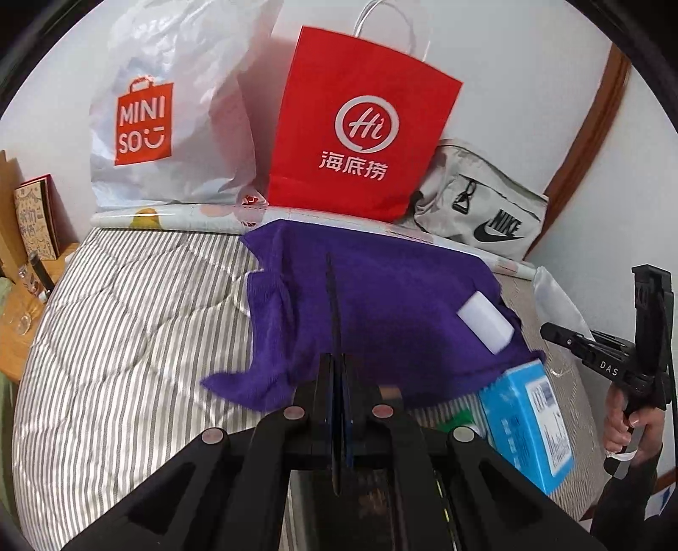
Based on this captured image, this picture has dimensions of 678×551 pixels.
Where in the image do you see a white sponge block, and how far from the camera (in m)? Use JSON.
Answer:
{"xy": [485, 329], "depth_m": 0.300}

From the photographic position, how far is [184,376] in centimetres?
19.0

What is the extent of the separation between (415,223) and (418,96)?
0.247 metres

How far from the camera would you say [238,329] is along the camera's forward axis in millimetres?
237

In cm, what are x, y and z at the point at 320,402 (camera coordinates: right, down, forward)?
(-0.5, 3.4, 7.7)

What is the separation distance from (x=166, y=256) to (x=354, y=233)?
0.237 meters

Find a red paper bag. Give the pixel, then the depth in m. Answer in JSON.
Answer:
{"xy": [360, 127], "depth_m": 0.289}

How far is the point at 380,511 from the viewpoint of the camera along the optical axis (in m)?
0.112

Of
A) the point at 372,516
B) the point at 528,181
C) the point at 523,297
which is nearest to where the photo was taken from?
the point at 372,516

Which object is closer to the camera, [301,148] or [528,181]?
[301,148]

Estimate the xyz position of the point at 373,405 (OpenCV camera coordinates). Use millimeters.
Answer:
(12, 34, 75)

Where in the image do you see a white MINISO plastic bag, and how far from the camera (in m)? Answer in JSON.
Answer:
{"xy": [169, 119], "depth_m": 0.185}

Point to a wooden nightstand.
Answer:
(10, 357)

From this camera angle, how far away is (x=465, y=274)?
1.206 ft

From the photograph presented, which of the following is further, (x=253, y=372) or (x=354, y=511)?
(x=253, y=372)

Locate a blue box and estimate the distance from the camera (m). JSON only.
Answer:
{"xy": [525, 424], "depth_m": 0.184}

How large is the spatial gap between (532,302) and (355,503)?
53.6cm

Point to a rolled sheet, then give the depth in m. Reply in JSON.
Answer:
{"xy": [190, 218], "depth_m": 0.275}

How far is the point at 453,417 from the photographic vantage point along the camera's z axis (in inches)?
9.18

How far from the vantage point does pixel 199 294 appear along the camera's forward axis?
24.6 cm

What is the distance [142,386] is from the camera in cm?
16.9

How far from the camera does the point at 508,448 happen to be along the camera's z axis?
19.7 centimetres

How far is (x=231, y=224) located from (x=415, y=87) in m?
0.296
